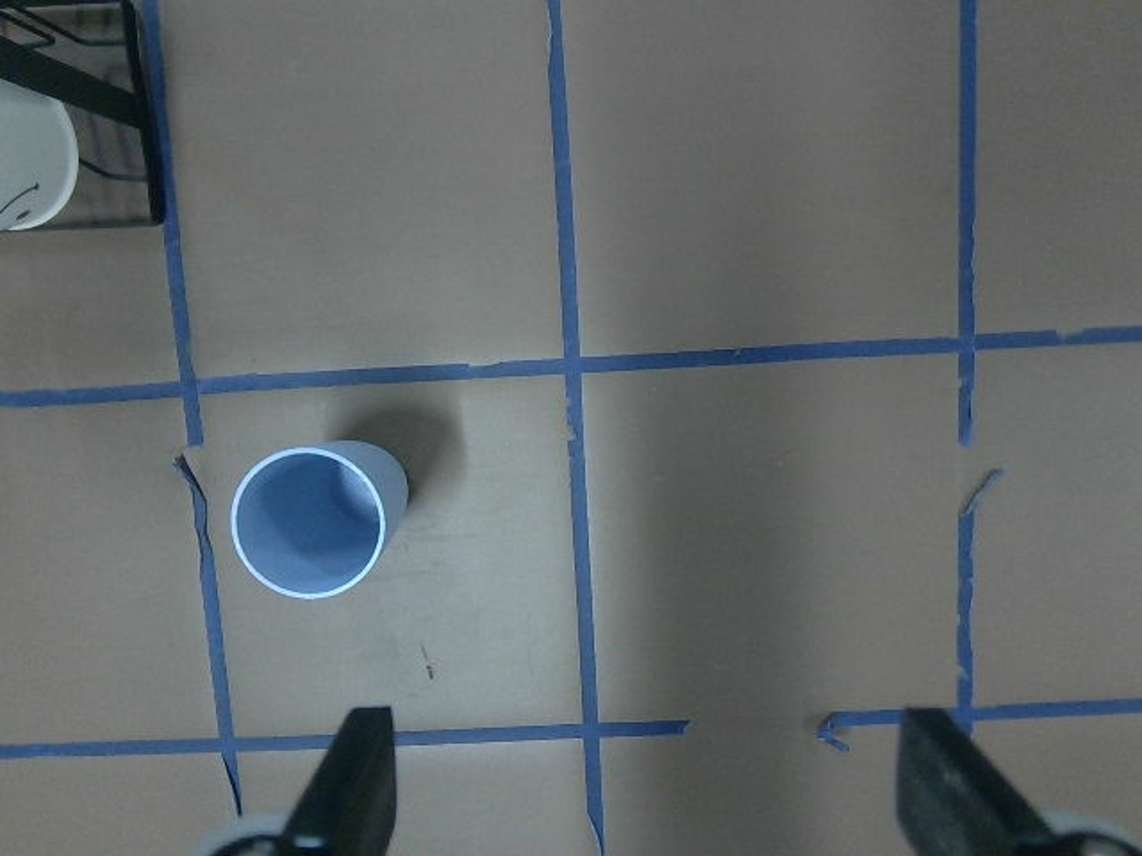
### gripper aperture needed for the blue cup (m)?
0.088 m

